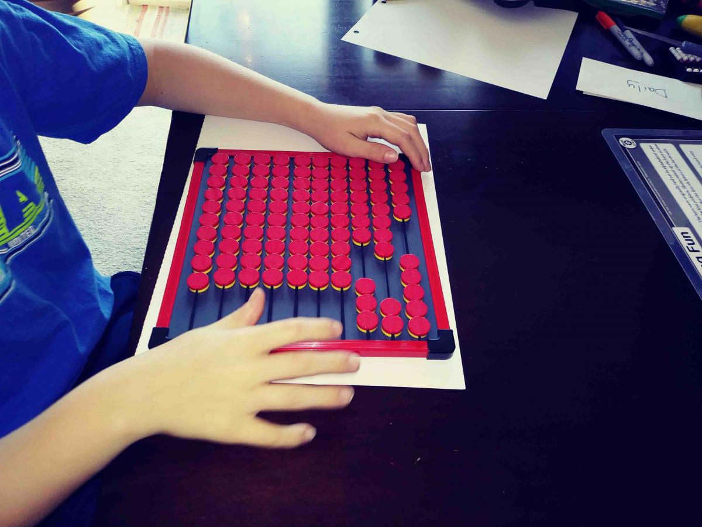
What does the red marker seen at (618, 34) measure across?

Approx. 1.2 cm

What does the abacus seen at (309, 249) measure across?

Approx. 22.5 cm

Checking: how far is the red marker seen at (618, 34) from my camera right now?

Approx. 81.8 cm

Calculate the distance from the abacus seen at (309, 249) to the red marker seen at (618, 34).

Approx. 51.4 cm

